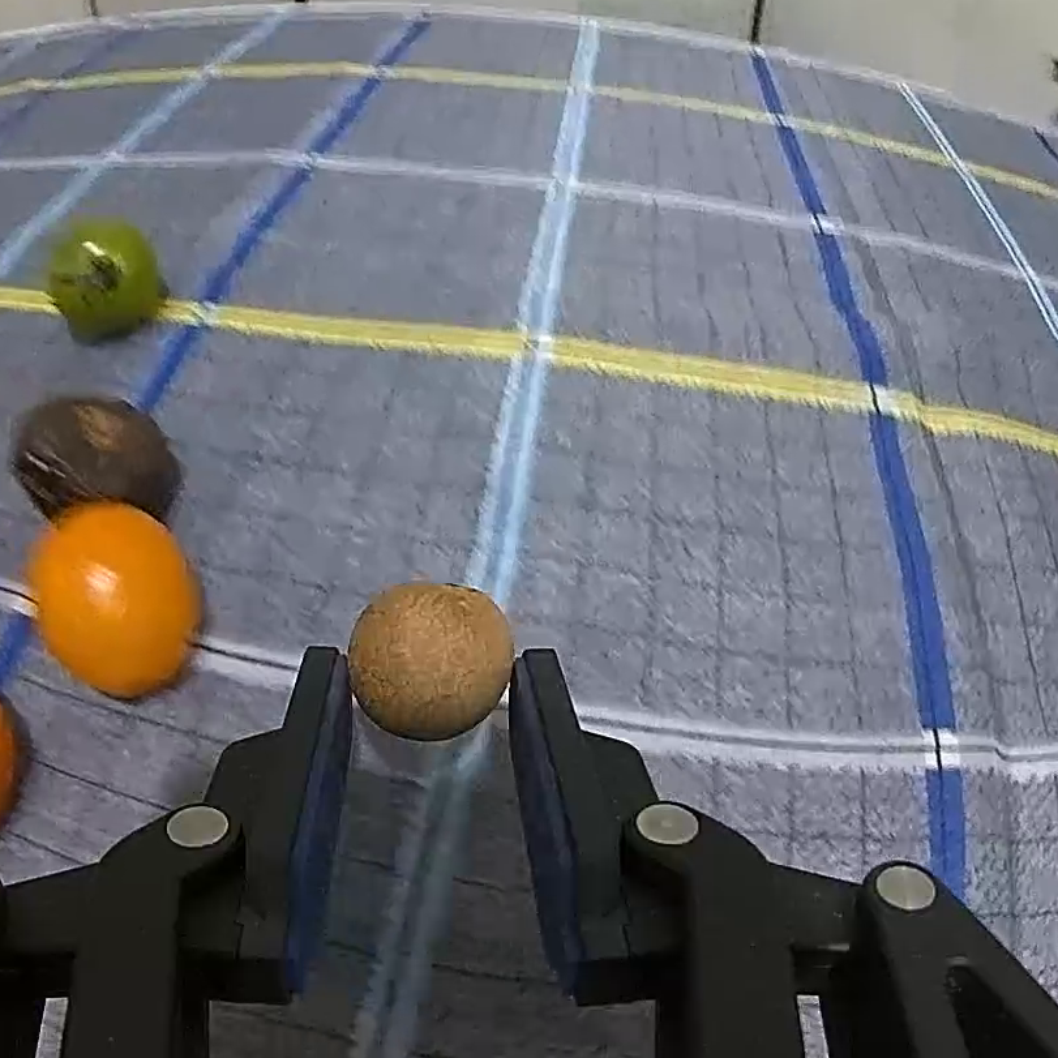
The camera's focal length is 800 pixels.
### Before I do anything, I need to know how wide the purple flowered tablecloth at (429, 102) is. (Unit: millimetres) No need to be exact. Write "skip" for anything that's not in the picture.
skip

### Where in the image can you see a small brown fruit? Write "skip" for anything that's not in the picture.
(429, 660)

